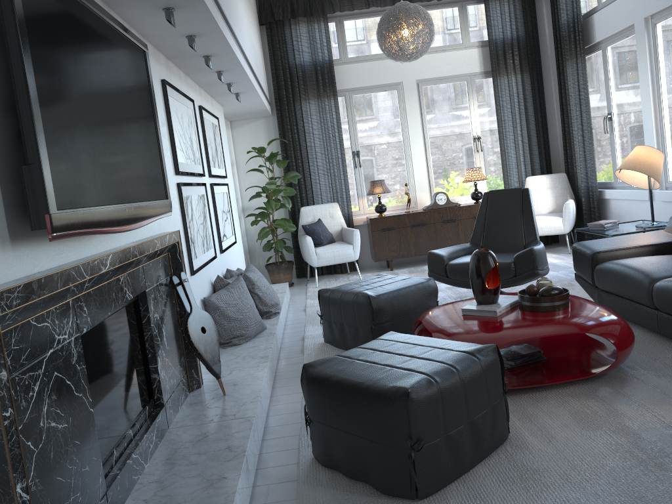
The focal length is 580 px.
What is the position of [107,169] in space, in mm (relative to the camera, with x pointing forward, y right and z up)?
(1802, -707, 183)

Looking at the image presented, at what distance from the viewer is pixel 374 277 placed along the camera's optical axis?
13.0ft

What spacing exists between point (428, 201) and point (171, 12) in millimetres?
4678

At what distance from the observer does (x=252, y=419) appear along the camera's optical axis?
7.63ft

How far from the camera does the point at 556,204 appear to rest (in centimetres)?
646

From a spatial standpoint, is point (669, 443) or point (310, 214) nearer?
point (669, 443)

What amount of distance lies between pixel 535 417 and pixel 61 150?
1986mm

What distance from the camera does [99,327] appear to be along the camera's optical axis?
190 centimetres

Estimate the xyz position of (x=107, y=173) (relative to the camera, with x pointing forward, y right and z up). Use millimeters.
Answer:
(1792, -705, 170)

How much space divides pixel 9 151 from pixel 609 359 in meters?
2.63

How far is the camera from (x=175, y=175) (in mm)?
3202

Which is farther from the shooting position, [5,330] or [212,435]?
[212,435]

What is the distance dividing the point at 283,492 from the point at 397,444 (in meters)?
0.48

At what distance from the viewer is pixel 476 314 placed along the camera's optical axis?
2.88 meters

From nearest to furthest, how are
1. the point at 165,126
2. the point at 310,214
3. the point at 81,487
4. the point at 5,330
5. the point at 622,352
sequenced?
the point at 5,330 → the point at 81,487 → the point at 622,352 → the point at 165,126 → the point at 310,214

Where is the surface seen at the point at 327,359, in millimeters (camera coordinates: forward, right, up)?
(2251, -32, -506)

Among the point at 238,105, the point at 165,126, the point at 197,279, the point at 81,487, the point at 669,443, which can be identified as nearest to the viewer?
the point at 81,487

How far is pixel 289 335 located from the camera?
4.20 metres

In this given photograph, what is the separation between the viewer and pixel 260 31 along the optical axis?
258 inches

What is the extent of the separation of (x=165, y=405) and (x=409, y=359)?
101 cm

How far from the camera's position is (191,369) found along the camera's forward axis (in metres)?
2.77

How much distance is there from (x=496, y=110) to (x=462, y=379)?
5.18 meters

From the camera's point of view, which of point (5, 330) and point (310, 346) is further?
point (310, 346)
